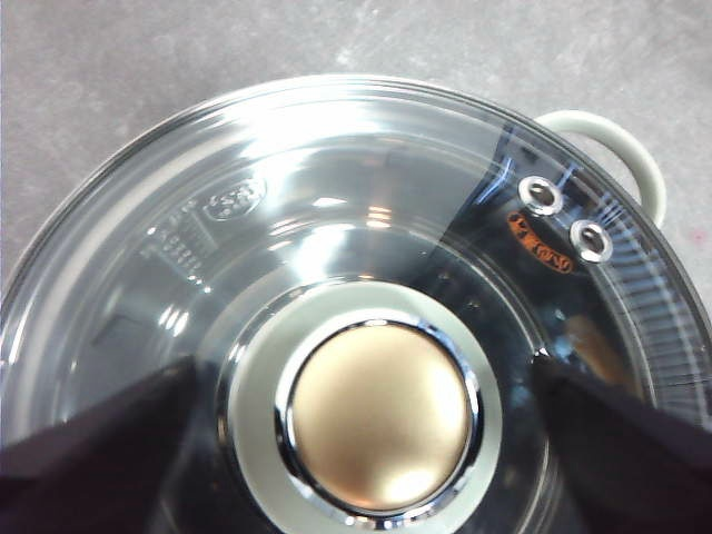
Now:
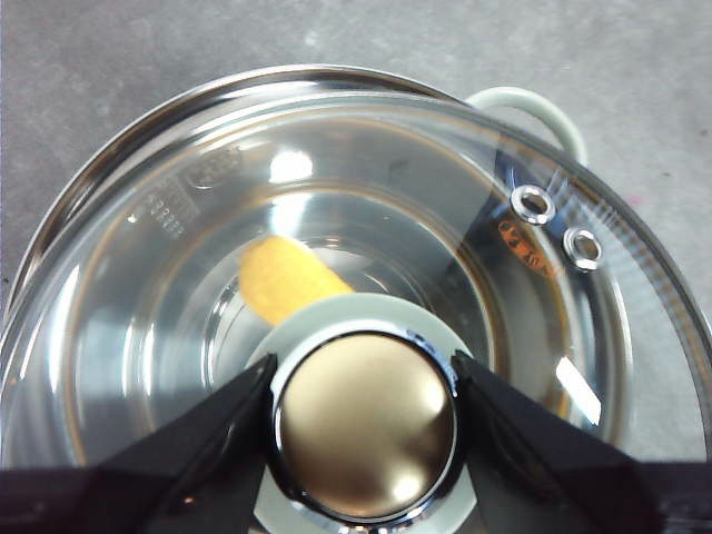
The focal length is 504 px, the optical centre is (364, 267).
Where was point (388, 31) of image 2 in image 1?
[426, 49]
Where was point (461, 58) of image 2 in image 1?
[505, 78]
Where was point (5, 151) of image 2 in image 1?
[15, 173]
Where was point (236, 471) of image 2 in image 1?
on the gripper
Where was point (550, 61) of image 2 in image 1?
[602, 82]
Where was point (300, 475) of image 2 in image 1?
moved
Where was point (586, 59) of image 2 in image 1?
[643, 80]
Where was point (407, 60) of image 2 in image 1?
[447, 80]
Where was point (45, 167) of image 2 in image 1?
[57, 190]
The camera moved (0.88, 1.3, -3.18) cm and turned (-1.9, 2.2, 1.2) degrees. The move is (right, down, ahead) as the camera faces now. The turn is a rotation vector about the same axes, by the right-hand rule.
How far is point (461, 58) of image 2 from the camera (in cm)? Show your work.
Same point in image 1: (505, 78)
Lens distortion: small
With the camera's turn undone = (505, 78) rotated by (1.9, -2.2, -1.2) degrees = (482, 58)
Parallax in x = 482 - 461 = 21 px
Pixels from centre = 482 - 364 = 118 px
Depth = (focal length * move right - pixels from centre * move ahead) / parallax = (504 * 0.88 - 118 * (-3.18)) / 21 = (443.52 - (-375.24)) / 21 = 818.76 / 21 = 39.0 cm
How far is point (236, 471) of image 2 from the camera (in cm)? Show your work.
Same point in image 1: it moves with the camera, so can't triangulate
Estimated depth ≈ 9.8 cm
